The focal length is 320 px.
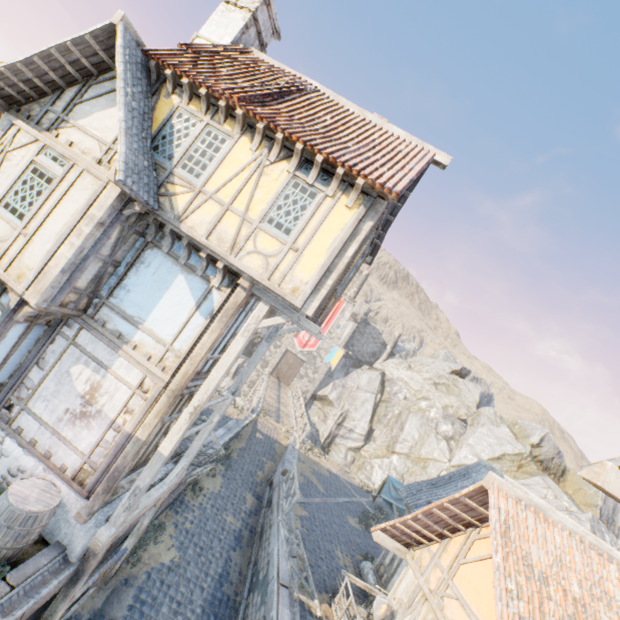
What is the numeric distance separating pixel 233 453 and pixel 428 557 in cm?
1245

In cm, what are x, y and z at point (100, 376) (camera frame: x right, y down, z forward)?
(-482, 152, 733)

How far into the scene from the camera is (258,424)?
72.9 feet

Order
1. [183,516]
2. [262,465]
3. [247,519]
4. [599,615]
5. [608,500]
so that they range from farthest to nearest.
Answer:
[608,500]
[262,465]
[247,519]
[183,516]
[599,615]

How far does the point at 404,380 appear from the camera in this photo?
1689 inches

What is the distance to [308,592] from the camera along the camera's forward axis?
1001 cm

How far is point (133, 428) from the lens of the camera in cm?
709

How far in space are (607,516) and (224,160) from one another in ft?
144

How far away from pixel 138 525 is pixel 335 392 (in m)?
34.0

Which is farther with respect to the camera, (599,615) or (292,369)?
(292,369)

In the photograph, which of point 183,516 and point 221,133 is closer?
point 221,133

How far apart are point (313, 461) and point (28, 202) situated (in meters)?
20.3

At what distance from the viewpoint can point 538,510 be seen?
20.5 ft

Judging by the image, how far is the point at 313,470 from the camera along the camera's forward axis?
20.1m

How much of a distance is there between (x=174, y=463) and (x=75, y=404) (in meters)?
4.65

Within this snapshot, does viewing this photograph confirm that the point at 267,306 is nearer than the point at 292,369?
Yes

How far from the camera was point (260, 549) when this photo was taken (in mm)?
12476

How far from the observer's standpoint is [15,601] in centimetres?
548

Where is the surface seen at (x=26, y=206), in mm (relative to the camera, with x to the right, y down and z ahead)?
(-6200, -2257, 6920)

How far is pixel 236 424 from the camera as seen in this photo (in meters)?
19.0

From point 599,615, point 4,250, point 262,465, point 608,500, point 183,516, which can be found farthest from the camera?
point 608,500

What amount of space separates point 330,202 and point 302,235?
94 cm

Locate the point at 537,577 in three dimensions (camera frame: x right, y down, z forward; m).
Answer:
(3.82, 4.49, 5.46)
